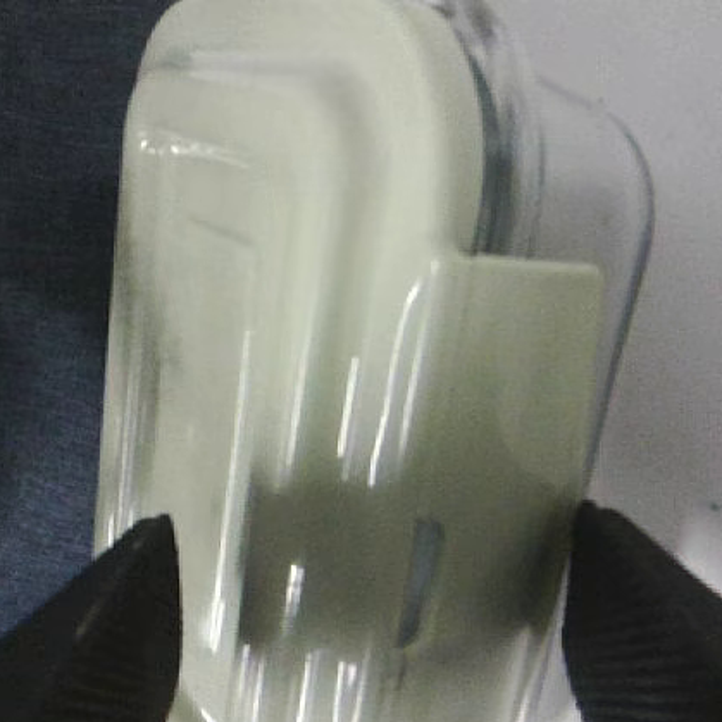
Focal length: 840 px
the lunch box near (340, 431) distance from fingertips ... 24mm.
